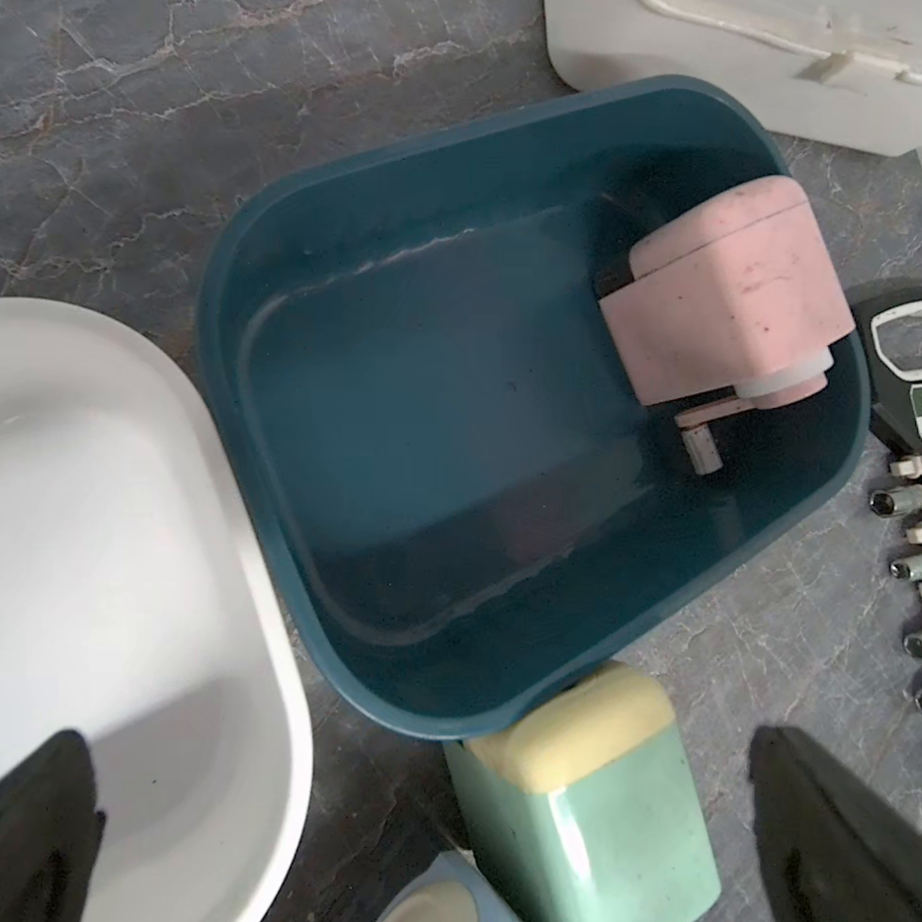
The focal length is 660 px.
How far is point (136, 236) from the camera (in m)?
0.242
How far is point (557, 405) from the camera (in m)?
0.288
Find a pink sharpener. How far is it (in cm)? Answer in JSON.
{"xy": [725, 310], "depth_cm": 23.8}
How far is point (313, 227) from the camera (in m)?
0.226
